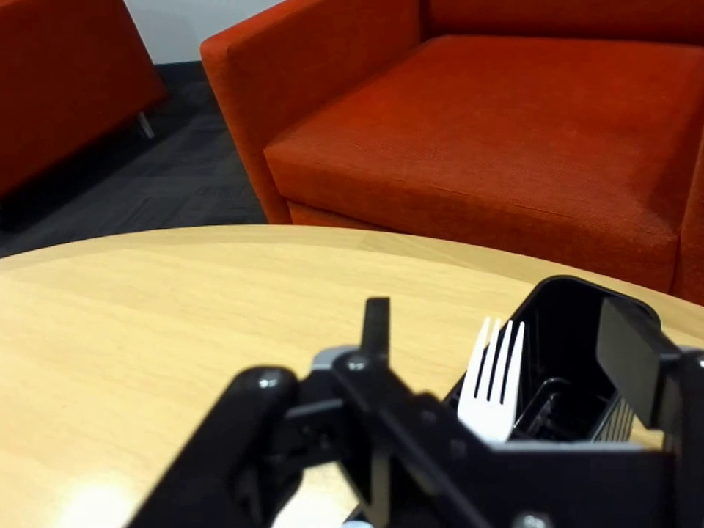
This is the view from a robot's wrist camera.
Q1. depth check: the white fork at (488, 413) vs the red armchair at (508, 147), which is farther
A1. the red armchair

